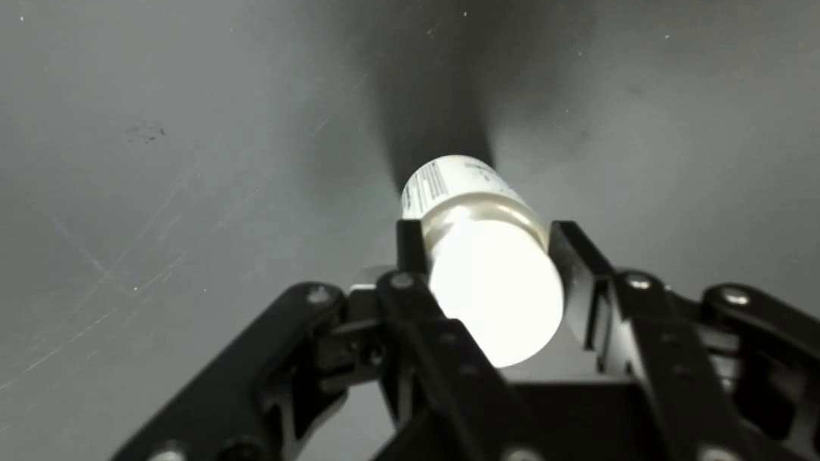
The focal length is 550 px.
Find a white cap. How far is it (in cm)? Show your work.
Location: (496, 281)
Edges: (448, 232), (550, 339)
Size in pixels = √((550 − 448)² + (339 − 232)²) = 148 px
Physical size ≈ 4.1 cm
Distance = focal length × physical size / size in pixels = 550 × 4.1 / 148 = 15.2 cm
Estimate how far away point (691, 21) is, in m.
0.25
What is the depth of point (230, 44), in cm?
26.3
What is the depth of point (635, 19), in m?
0.25
